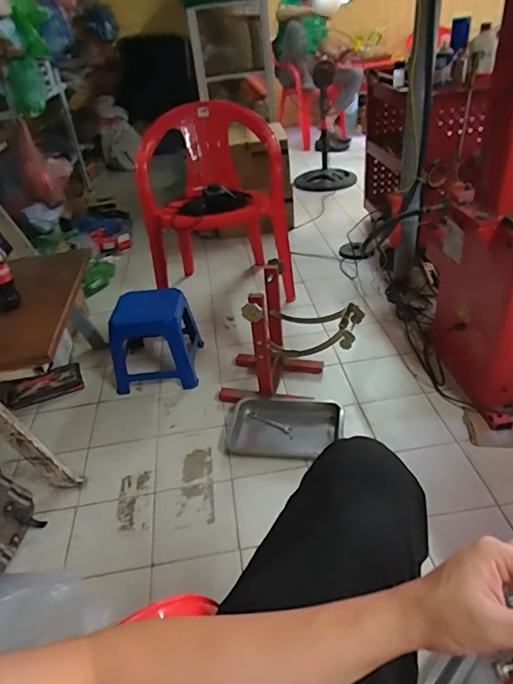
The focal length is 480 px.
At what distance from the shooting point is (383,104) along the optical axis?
1.960 metres

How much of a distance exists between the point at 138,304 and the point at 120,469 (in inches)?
19.13

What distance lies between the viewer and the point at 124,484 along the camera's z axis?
1.218 meters

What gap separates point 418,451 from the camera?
1202 millimetres

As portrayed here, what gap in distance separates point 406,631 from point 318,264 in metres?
1.751

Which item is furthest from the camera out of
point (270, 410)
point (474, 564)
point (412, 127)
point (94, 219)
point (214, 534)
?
point (94, 219)

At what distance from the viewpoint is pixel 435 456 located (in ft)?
3.903

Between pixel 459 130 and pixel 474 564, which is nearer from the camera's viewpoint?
pixel 474 564

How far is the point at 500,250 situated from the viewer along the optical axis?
105.2cm

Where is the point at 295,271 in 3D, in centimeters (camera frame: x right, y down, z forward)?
(15.8, -28.3, 192.1)

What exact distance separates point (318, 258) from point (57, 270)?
3.551ft

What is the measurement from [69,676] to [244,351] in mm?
1310

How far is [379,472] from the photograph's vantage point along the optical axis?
1.586 feet

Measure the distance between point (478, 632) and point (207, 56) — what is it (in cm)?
230.7

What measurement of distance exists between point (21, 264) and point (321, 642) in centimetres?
139.5

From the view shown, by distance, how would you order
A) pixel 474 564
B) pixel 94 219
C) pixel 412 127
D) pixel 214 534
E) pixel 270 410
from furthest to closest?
pixel 94 219
pixel 412 127
pixel 270 410
pixel 214 534
pixel 474 564

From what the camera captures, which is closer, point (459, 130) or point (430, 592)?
point (430, 592)

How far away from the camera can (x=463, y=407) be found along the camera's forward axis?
1.294 metres

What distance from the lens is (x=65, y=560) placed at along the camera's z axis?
1056 millimetres

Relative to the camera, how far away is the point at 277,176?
5.156 feet

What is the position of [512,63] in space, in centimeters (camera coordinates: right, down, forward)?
(50.4, -54.7, 94.1)

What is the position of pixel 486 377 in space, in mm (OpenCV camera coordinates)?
(597, 93, 1245)

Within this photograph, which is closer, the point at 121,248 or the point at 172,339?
the point at 172,339
